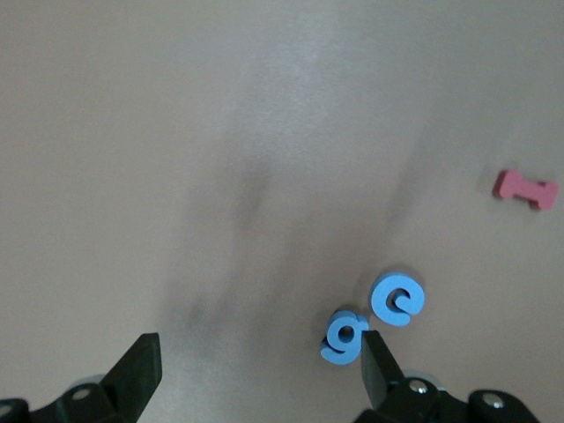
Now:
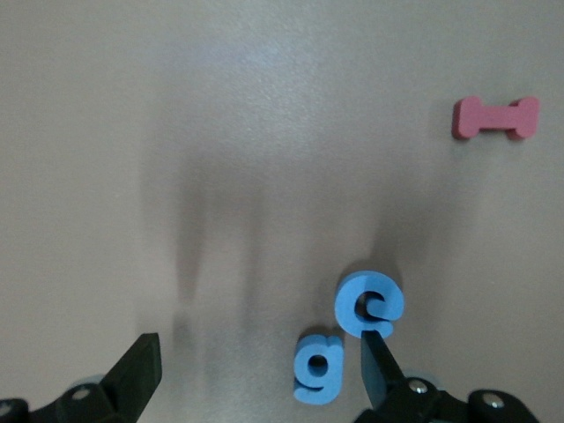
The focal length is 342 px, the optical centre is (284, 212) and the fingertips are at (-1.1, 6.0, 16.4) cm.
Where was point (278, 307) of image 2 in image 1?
[319, 287]
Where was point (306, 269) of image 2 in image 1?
[351, 262]
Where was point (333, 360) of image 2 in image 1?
[359, 333]
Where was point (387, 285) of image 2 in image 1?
[414, 287]
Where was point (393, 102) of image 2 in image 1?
[447, 159]
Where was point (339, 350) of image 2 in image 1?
[365, 326]
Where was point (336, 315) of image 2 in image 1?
[371, 300]
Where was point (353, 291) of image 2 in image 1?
[390, 285]
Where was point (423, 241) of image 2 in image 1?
[449, 262]
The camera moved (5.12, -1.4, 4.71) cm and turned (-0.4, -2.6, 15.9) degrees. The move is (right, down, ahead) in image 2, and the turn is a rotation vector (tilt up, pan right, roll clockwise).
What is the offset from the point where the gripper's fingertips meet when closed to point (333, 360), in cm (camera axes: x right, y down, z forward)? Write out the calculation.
Same point in image 1: (359, 333)
Lens distortion: small
Without the rotation = (359, 333) rotated by (0.4, 2.6, -15.9) degrees = (406, 304)
Disparity in x = 406 − 333 = 73 px
Pixels from centre = 406 − 284 = 122 px
Depth = (focal length × move right − pixels from centre × move ahead) ÷ disparity = (342 × 5.12 − 122 × 4.71) ÷ 73 = (1751.04 − 574.62) ÷ 73 = 1176.42 ÷ 73 = 16.1 cm
Right of the camera = (x − centre x) × depth ÷ focal length = (333 − 284) × 16.1 ÷ 342 = 2.3 cm
Down from the camera = (y − centre y) × depth ÷ focal length = (360 − 212) × 16.1 ÷ 342 = 7.0 cm
From the fingertips = (right, down, depth) − fingertips = (2.3, 7.0, 16.1) − (-1.1, 6.0, 16.4) = (3.4, 1.0, -0.3) cm
Between the fingers? maybe
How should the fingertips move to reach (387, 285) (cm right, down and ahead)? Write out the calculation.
Same point in image 1: (414, 287)
Lens distortion: small
Without the rotation = (414, 287) rotated by (0.4, 2.6, -15.9) degrees = (447, 245)
Disparity in x = 447 − 387 = 60 px
Pixels from centre = 447 − 284 = 163 px
Depth = (focal length × move right − pixels from centre × move ahead) ÷ disparity = (342 × 5.12 − 163 × 4.71) ÷ 60 = (1751.04 − 767.73) ÷ 60 = 983.31 ÷ 60 = 16.4 cm
Right of the camera = (x − centre x) × depth ÷ focal length = (387 − 284) × 16.4 ÷ 342 = 4.9 cm
Down from the camera = (y − centre y) × depth ÷ focal length = (285 − 212) × 16.4 ÷ 342 = 3.5 cm
From the fingertips = (right, down, depth) − fingertips = (4.9, 3.5, 16.4) − (-1.1, 6.0, 16.4) = (6.0, -2.5, 0.0) cm
Between the fingers? no
